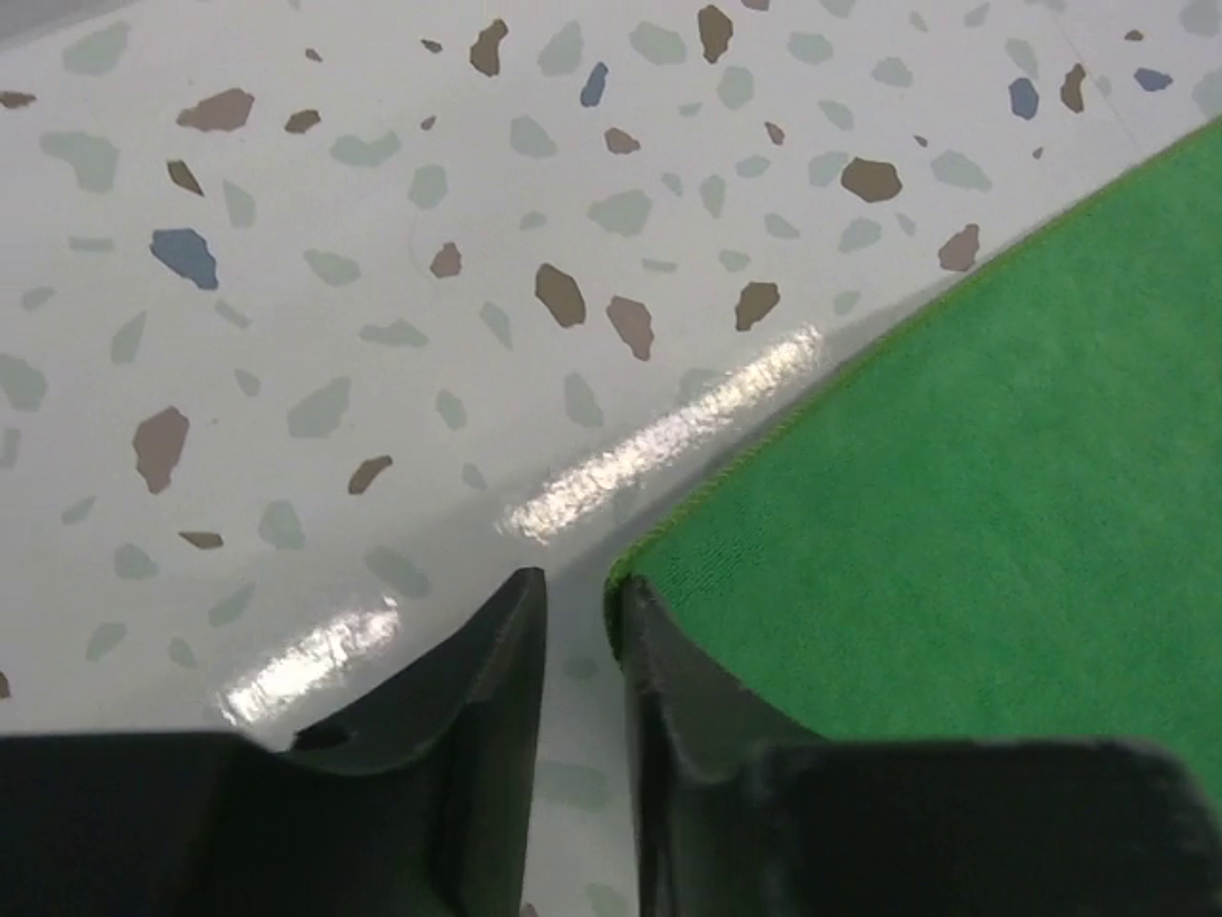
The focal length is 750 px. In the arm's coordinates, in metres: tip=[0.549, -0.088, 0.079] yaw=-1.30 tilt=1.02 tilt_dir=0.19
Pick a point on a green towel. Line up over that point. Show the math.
Green towel: pixel (969, 545)
Spot straight below the gripper: (561, 588)
Offset right in the image ≈ 0.127 m
Offset up in the image ≈ 0.013 m
Image right, in the arm's axes = (cos(yaw), sin(yaw)) = (cos(-1.30), sin(-1.30)) = (0.267, -0.964)
Image up, in the arm's axes = (-sin(yaw), cos(yaw)) = (0.964, 0.267)
Move = offset right × image right + offset up × image up = 0.127 × (0.267, -0.964) + 0.013 × (0.964, 0.267) = (0.046, -0.119) m
New position = tip + move = (0.549, -0.088) + (0.046, -0.119) = (0.595, -0.207) m
Length of the move = √(0.046² + (-0.119)²) = 0.128 m
Lined up before the move (within 0.02 m)? 0.128 ≥ 0.02, so no
